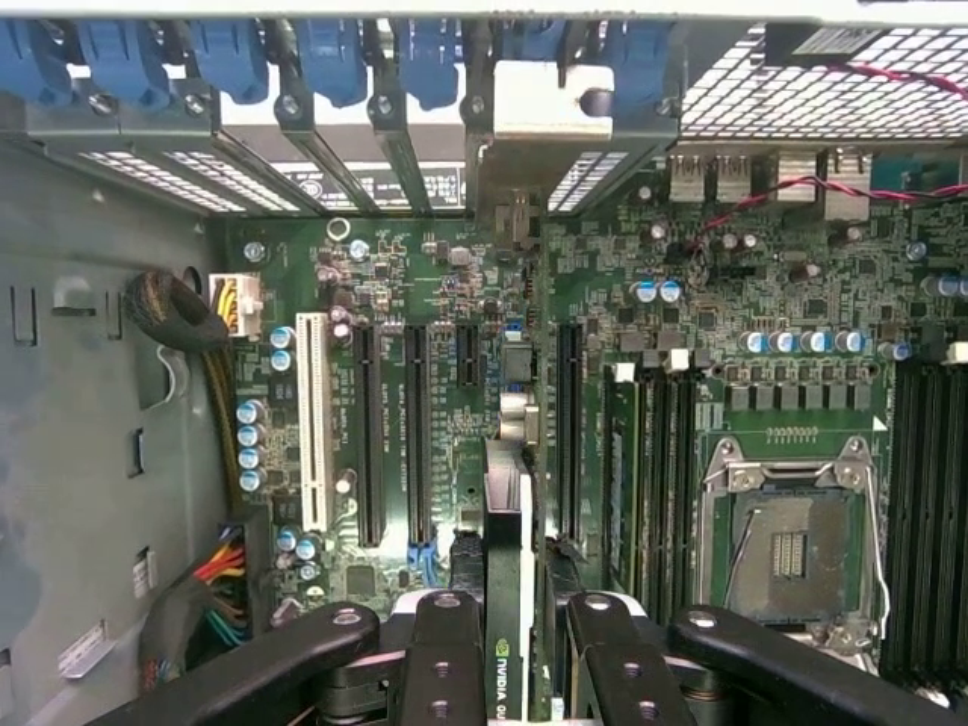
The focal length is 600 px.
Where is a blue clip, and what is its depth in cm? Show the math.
Location: (331, 53)
Edges: (301, 66), (364, 58)
Apparent span = √((364 − 301)² + (66 − 58)²) = 64 px
Real span ≈ 1.3 cm
Depth = focal length × real span / apparent span = 600 × 1.3 / 64 = 12.2 cm
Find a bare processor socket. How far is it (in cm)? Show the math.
Location: (785, 543)
Edges: (700, 533), (875, 531)
Apparent span = √((875 − 700)² + (533 − 531)²) = 175 px
Real span ≈ 7.7 cm
Depth = focal length × real span / apparent span = 600 × 7.7 / 175 = 26.4 cm
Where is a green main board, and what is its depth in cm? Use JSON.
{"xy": [454, 289], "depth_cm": 24.2}
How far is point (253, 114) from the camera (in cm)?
13.2
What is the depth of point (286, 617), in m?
0.247
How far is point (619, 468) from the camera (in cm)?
22.8
